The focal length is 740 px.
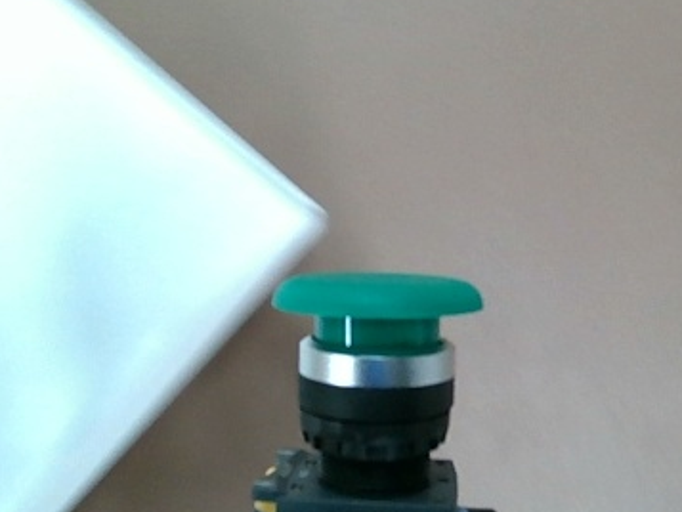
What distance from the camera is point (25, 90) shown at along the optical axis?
0.315 meters

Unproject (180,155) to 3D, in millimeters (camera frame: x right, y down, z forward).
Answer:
(-63, -39, 303)

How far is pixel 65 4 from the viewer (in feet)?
1.036

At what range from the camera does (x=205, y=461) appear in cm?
35.0

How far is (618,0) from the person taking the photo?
362 mm

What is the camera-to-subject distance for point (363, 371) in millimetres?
130

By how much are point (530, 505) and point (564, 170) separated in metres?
0.160

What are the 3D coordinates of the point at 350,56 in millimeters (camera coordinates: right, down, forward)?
(5, -98, 371)

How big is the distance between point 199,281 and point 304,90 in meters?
0.126

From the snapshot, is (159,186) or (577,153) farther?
(577,153)

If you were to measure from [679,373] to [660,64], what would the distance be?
15.3 centimetres

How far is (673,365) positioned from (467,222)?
12.0 centimetres

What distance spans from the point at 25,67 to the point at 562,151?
0.239 metres

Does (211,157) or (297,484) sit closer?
(297,484)

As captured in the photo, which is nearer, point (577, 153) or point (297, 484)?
point (297, 484)

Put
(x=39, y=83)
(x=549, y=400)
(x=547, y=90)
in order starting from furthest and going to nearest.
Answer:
(x=547, y=90), (x=549, y=400), (x=39, y=83)

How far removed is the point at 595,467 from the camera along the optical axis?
33.1cm

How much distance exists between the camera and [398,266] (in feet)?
1.159

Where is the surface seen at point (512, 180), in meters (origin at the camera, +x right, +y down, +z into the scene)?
(0.084, -0.037, 0.354)

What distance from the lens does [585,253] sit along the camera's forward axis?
34.6 cm

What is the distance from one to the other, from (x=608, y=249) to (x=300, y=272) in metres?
0.148

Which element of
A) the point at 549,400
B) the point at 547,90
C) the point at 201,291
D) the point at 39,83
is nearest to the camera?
the point at 201,291

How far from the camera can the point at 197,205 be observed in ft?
0.974
